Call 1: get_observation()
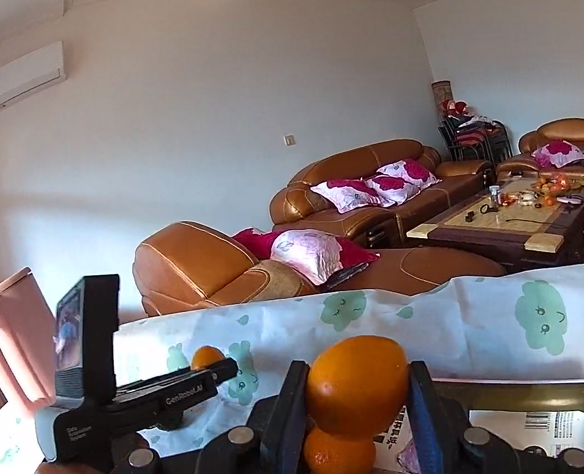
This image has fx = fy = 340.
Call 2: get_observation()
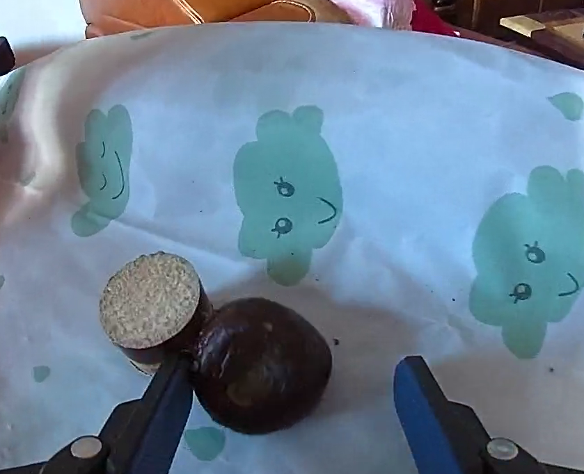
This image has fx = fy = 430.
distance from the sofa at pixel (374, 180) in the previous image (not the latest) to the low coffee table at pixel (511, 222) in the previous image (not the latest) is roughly 4.8ft
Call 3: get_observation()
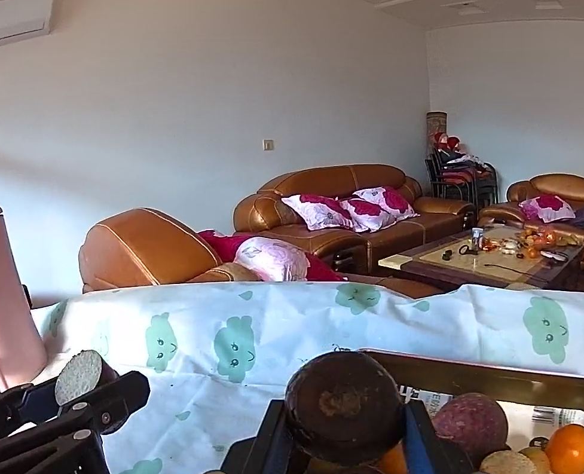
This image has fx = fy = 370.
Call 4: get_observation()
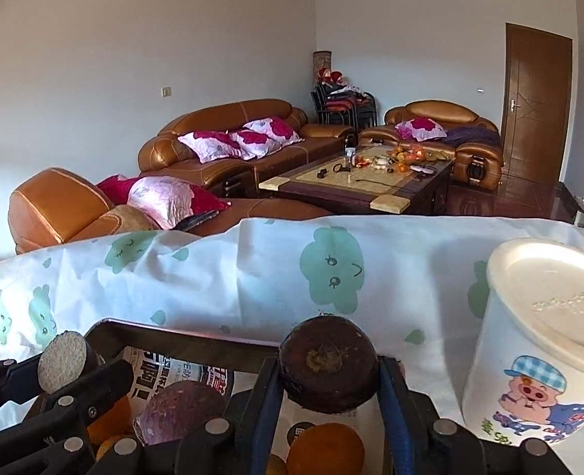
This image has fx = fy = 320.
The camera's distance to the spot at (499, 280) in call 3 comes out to 4.4ft.
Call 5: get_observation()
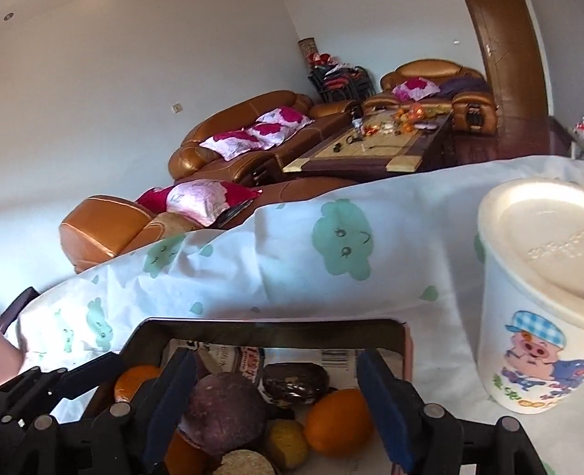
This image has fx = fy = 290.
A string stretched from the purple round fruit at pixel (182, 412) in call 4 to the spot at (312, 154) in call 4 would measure 9.4ft.
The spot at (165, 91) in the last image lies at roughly 7.9ft from the camera.
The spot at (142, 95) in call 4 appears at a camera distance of 7.6ft.
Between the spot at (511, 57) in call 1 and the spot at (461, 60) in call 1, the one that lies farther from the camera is the spot at (461, 60) in call 1.
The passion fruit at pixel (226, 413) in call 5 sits 0.4ft from the camera.
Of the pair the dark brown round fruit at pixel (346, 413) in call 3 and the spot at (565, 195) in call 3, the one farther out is the spot at (565, 195) in call 3.
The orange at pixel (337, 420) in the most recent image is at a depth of 0.4ft.
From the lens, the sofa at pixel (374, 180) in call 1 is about 9.0ft away.
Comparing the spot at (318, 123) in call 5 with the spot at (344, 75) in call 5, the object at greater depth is the spot at (344, 75) in call 5.
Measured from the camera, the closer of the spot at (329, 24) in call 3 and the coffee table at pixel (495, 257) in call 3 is the coffee table at pixel (495, 257) in call 3.
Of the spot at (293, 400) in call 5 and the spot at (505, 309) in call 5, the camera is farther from the spot at (293, 400) in call 5.
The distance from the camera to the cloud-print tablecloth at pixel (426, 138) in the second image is 0.4ft.
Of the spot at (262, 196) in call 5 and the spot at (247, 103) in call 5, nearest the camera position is the spot at (262, 196) in call 5.
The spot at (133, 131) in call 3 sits 7.6ft from the camera.
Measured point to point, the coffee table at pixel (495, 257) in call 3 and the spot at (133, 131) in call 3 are 7.7ft apart.
